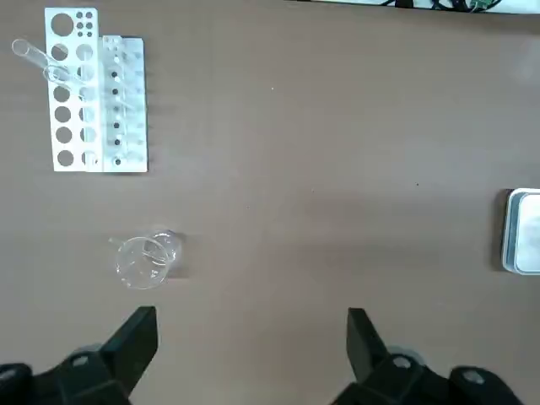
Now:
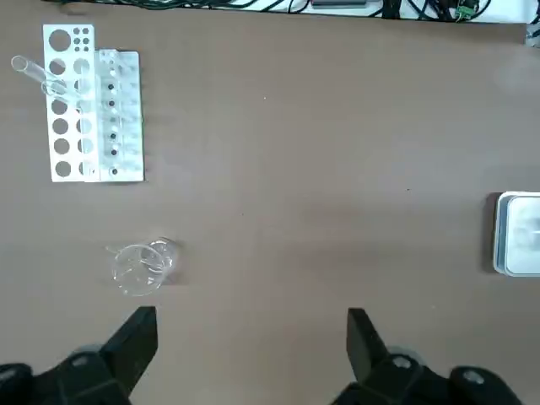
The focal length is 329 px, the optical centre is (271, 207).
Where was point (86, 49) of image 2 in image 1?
[89, 34]
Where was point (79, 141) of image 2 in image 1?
[82, 130]
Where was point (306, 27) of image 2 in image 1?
[316, 15]
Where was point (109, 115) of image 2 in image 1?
[112, 103]
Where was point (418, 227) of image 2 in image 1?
[427, 223]
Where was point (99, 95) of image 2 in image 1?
[102, 83]
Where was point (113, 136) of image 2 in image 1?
[116, 125]
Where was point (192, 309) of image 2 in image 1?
[196, 302]
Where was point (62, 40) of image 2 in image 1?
[64, 25]
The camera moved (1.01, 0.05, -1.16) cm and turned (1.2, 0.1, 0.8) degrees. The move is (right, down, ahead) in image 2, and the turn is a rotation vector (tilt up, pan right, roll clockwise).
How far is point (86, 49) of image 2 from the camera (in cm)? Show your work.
In image 1: (89, 34)
Lens distortion: small
With the camera's turn undone = (89, 34) rotated by (-1.2, -0.1, -0.8) degrees = (88, 45)
Shift in y = 45 - 49 = -4 px, too small to triangulate
Depth ~ 48.0 cm
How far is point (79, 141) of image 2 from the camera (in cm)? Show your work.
In image 1: (82, 130)
Lens distortion: small
With the camera's turn undone = (82, 130) rotated by (-1.2, -0.1, -0.8) degrees = (81, 140)
Shift in x = 81 - 79 = 2 px, too small to triangulate
Depth ~ 47.7 cm
